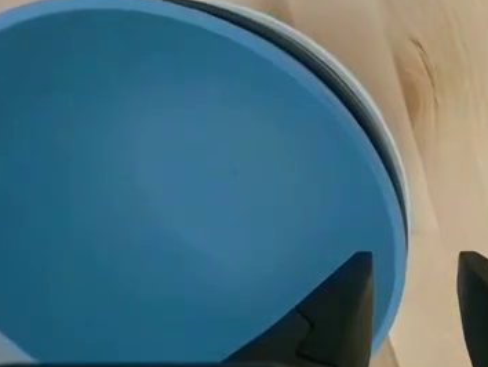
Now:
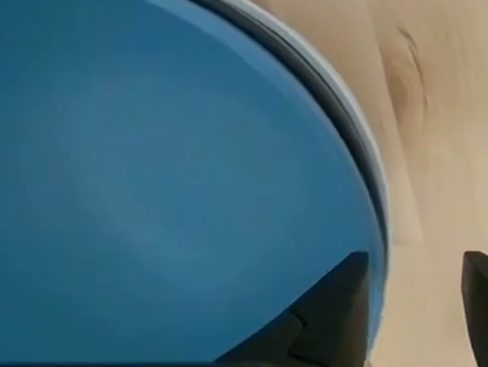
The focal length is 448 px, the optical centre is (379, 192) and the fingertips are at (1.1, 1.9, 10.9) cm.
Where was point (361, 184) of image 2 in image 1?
[386, 179]
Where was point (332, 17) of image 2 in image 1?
[350, 29]
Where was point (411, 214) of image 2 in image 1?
[426, 206]
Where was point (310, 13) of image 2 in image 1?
[330, 26]
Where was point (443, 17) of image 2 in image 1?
[449, 25]
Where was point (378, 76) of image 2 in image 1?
[393, 82]
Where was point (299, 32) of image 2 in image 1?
[323, 45]
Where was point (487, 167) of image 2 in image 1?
out of view
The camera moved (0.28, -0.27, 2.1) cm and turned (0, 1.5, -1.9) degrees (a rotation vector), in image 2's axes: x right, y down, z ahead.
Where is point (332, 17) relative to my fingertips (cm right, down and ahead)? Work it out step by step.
In image 1: (350, 29)
Lens distortion: small, but there's too little parallax to triangulate reliably
Estimated depth ~ 18.9 cm
Right of the camera = (x - centre x) * depth / focal length = (332 - 379) * 18.9 / 448 = -2.0 cm
Down from the camera = (y - centre y) * depth / focal length = (17 - 192) * 18.9 / 448 = -7.4 cm
Offset = (right, down, depth) - fingertips = (-2.0, -7.4, 18.9) - (1.1, 1.9, 10.9) = (-3.1, -9.3, 8.0) cm
Between the fingers? no
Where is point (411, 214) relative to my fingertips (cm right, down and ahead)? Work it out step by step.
In image 1: (426, 206)
Lens distortion: small
Corrected for the turn = (426, 206) rotated by (0, -1.5, 1.9) degrees = (414, 207)
Disparity in y = 207 - 214 = -7 px, too small to triangulate
Estimated depth ~ 22.2 cm
Right of the camera = (x - centre x) * depth / focal length = (411 - 379) * 22.2 / 448 = 1.6 cm
Down from the camera = (y - centre y) * depth / focal length = (214 - 192) * 22.2 / 448 = 1.1 cm
Offset = (right, down, depth) - fingertips = (1.6, 1.1, 22.2) - (1.1, 1.9, 10.9) = (0.5, -0.8, 11.3) cm
Between the fingers? no
